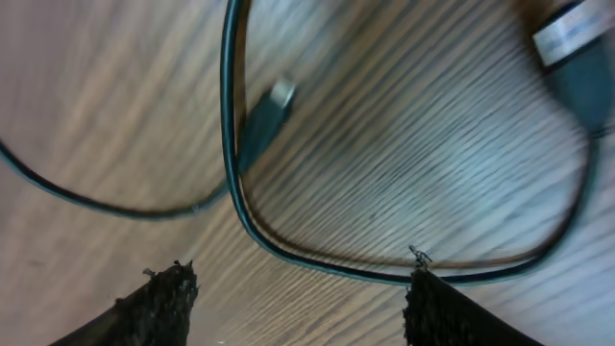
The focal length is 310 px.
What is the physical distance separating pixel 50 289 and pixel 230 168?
0.171 metres

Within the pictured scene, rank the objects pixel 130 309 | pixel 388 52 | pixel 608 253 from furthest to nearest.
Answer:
pixel 608 253, pixel 388 52, pixel 130 309

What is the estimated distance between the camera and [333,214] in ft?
0.460

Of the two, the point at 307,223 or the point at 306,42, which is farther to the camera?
the point at 307,223

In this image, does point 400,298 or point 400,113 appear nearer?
point 400,113

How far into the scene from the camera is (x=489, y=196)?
12.5cm

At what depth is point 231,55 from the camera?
11.0 centimetres

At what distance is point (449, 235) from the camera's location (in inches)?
5.40

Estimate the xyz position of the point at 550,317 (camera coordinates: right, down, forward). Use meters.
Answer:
(0.122, 0.073, 0.154)

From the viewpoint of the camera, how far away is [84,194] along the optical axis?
155 mm

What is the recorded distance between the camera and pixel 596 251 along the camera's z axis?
0.431 feet

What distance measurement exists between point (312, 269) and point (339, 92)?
90mm

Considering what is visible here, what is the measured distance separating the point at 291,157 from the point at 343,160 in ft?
0.070

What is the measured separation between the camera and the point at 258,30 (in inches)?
4.17

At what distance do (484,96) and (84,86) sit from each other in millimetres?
154

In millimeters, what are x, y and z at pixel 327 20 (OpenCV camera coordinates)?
(7, -50, 102)

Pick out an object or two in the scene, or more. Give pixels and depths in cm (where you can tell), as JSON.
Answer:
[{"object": "small plug", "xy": [267, 113], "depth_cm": 11.7}, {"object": "cables", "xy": [229, 115]}, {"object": "desk", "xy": [404, 144], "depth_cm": 11.9}]

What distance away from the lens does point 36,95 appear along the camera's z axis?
0.131 meters
